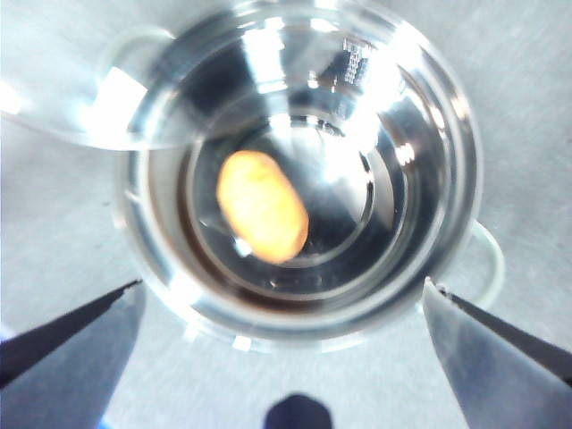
straight-line distance the pot at (448, 214) to the point at (8, 109) (m) = 0.433
the potato at (262, 218) / the point at (186, 356) distance (m) = 0.182
the point at (8, 109) vs the pot at (448, 214) closest = pot at (448, 214)
true distance the point at (526, 169) to the point at (549, 239) (m) = 0.070
distance camera to the potato at (262, 218) (m) = 0.281
more remote of the point at (406, 304) and the point at (526, 169) = point at (526, 169)
distance from the point at (545, 129) to the point at (382, 25) (m) = 0.228
